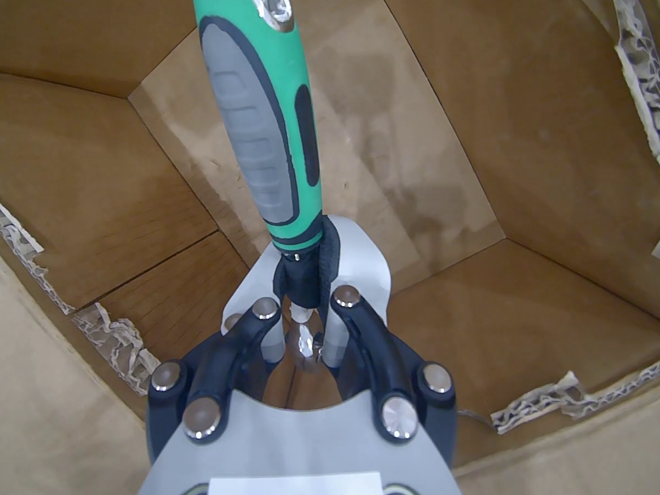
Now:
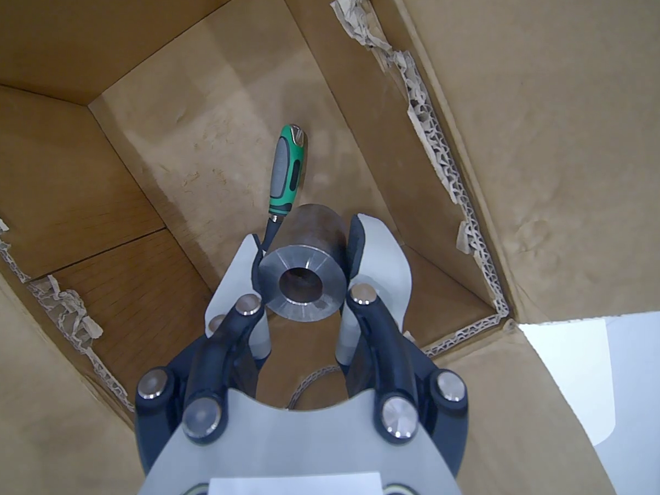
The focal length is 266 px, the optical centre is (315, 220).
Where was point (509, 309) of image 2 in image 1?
out of view
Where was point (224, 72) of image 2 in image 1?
hidden
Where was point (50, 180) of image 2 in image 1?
[91, 186]
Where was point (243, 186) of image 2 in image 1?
hidden
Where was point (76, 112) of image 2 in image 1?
[116, 105]
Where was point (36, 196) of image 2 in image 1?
[75, 206]
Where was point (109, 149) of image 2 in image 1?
[154, 145]
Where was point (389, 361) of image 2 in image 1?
on the gripper
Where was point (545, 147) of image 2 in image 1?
out of view
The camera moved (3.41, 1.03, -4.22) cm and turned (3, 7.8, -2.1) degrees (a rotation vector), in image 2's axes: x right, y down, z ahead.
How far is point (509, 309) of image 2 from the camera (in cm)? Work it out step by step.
Same point in image 1: out of view, so can't triangulate
Estimated depth: about 14.0 cm
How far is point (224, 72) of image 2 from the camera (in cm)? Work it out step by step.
Same point in image 1: hidden, so can't triangulate
Estimated depth: about 24.7 cm
